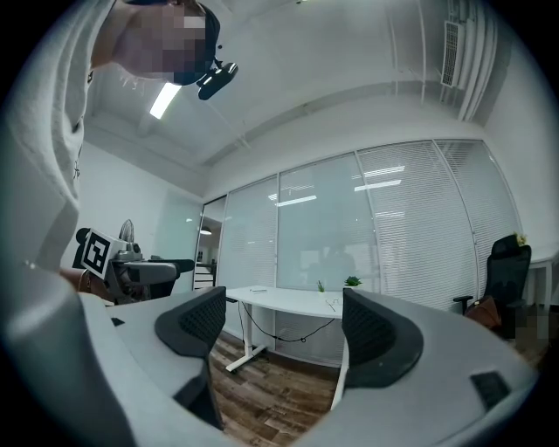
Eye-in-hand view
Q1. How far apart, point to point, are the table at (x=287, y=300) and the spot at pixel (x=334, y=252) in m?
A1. 0.66

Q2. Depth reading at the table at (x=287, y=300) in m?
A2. 0.90

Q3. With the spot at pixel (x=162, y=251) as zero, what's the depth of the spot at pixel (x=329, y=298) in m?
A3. -0.98

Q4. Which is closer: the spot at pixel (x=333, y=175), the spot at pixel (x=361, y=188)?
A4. spot at pixel (x=361, y=188)

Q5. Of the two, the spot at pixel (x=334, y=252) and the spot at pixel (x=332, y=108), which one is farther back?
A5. spot at pixel (x=332, y=108)

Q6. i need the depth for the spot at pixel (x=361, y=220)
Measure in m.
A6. 1.18

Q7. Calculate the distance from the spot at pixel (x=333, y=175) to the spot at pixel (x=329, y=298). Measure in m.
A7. 1.31

